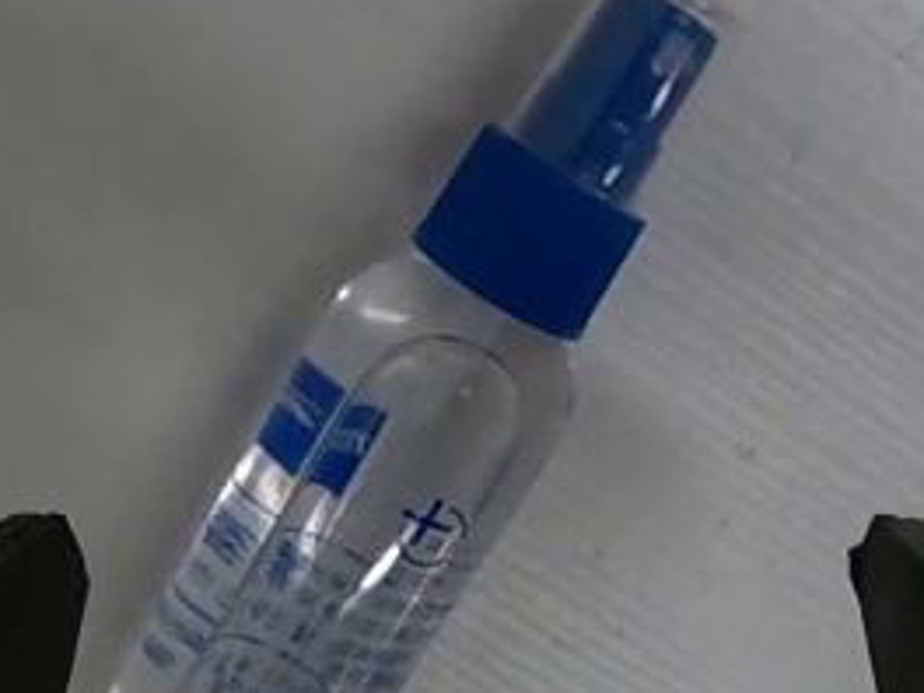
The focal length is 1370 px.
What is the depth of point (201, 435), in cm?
18.0
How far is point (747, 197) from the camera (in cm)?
17.5
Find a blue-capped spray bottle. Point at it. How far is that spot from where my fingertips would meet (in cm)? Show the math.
Where the fingertips would meet: pixel (467, 544), depth ≈ 14.9 cm
Blue-capped spray bottle: pixel (355, 586), depth ≈ 16.0 cm
Forward = object depth - fingertip depth = 16.0 - 14.9 = 1.1 cm
Right of the fingertips ≈ -1.4 cm
Down from the fingertips ≈ 0.6 cm
Distance = sqrt(forward^2 + right^2 + down^2) = sqrt(1.1^2 + (-1.4)^2 + 0.6^2) = 1.9 cm
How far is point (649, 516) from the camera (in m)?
0.19
